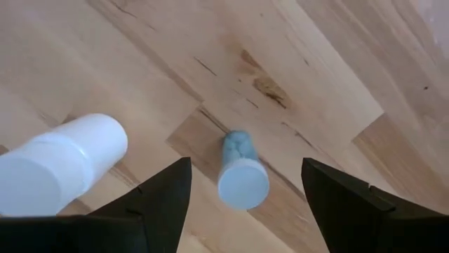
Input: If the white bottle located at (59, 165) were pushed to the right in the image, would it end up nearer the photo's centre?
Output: yes
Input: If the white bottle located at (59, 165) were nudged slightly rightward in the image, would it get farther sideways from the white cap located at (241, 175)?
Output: no
